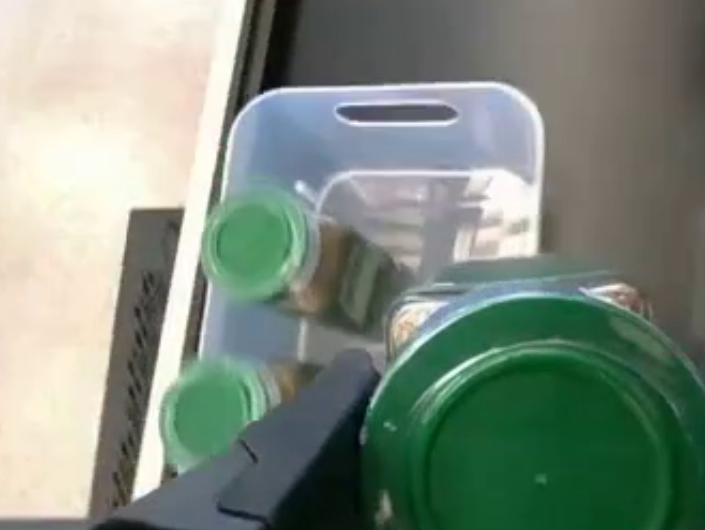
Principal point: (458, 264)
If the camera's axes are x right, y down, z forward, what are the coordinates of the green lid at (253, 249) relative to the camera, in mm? (-76, -5, 258)
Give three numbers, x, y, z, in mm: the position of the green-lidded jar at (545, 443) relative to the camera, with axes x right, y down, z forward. (10, 20, 79)
